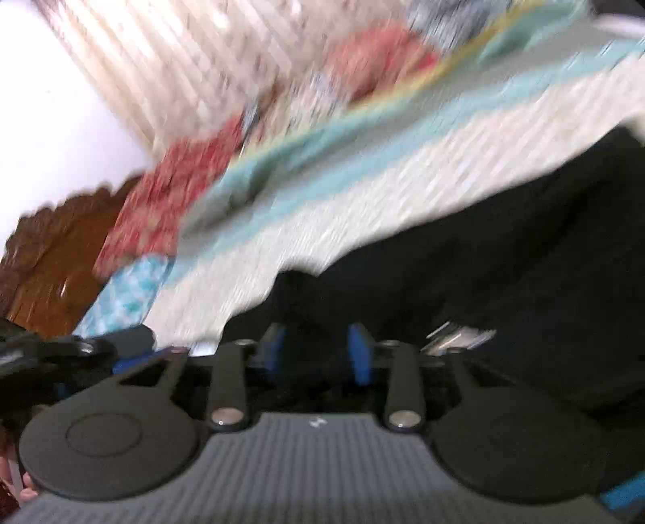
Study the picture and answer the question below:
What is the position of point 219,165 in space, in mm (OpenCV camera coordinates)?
(-378, -359, 1085)

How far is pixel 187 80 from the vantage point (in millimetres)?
1265

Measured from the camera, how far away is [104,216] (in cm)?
111.3

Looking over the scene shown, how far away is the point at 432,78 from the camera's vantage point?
0.535 metres

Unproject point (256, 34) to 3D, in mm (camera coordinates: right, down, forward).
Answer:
(-279, -1057, 1099)

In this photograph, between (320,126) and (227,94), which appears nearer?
(320,126)

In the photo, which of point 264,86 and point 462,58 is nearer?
point 462,58

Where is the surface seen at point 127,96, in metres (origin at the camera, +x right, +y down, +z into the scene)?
(-1.099, -0.939, 1.293)

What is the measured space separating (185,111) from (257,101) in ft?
2.111

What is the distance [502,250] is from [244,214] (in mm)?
726

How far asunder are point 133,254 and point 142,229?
103 millimetres

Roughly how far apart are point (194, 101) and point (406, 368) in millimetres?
1679

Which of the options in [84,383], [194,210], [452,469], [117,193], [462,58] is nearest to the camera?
[452,469]

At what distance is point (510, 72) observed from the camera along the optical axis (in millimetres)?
413

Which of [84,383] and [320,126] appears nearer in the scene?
[84,383]

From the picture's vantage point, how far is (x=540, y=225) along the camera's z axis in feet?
0.543

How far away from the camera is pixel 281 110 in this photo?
0.913 meters

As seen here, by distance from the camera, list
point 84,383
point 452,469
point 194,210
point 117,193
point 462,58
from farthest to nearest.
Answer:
point 117,193 → point 194,210 → point 462,58 → point 84,383 → point 452,469

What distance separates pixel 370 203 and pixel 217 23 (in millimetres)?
1370

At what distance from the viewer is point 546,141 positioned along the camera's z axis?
0.233m

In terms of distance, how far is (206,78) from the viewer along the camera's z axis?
4.136ft

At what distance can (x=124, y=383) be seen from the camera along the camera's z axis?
0.063 meters

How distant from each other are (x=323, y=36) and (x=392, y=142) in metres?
1.001
